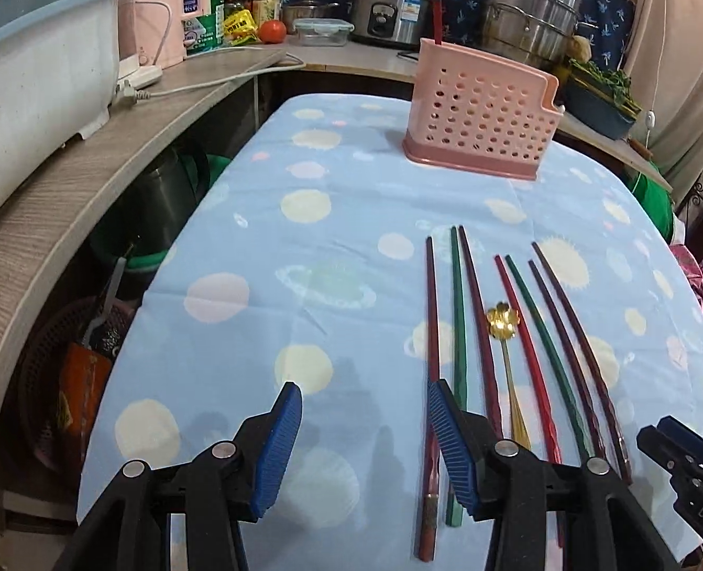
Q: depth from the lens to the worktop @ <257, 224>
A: 262 mm
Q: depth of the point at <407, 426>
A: 169 mm
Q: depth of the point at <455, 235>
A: 272 mm
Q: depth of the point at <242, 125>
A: 602 mm
